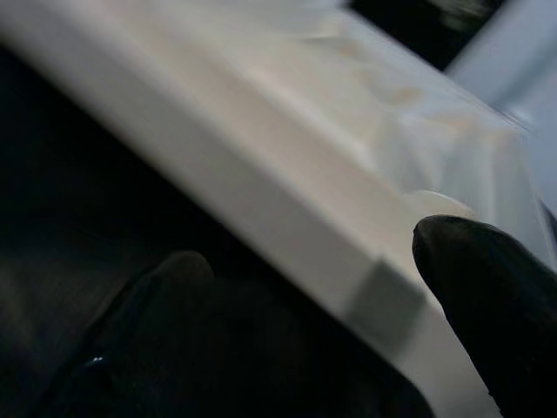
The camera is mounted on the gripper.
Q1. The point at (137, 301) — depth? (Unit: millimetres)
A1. 72 millimetres.

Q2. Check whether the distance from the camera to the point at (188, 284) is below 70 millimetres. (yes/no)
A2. No.

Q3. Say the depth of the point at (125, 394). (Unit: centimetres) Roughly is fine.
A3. 6 centimetres.

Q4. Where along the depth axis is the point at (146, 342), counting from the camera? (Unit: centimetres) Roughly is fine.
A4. 7 centimetres.

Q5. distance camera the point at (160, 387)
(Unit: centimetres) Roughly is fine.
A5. 7 centimetres.

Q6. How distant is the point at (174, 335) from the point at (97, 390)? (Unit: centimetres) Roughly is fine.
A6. 2 centimetres.

